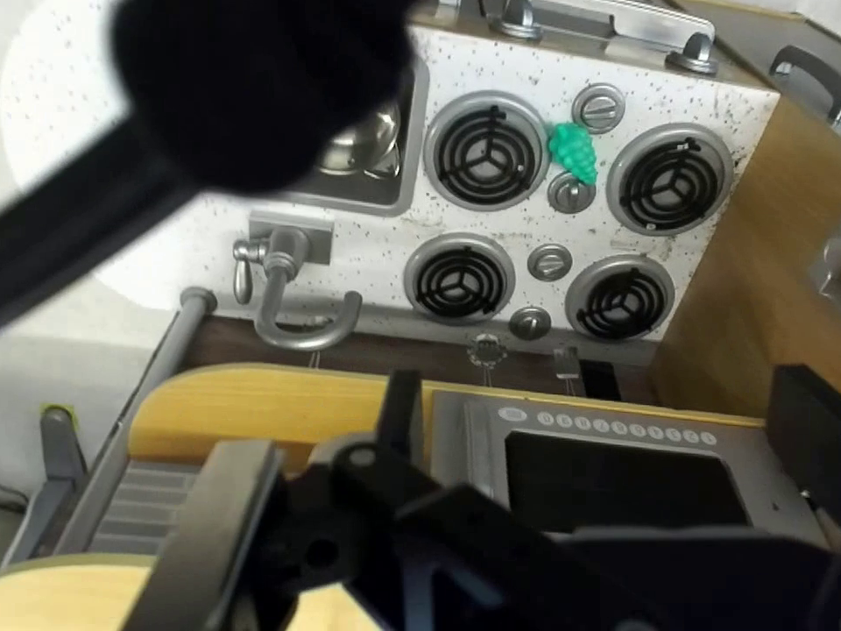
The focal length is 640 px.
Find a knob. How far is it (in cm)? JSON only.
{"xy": [572, 198], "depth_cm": 70.3}
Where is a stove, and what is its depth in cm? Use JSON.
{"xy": [523, 226], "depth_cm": 73.3}
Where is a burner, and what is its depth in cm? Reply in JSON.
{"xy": [489, 161], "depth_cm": 67.8}
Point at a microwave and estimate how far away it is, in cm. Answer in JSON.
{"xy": [618, 473], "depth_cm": 53.0}
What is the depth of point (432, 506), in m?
0.09
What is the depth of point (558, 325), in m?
0.82
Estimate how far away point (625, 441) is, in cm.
55.8
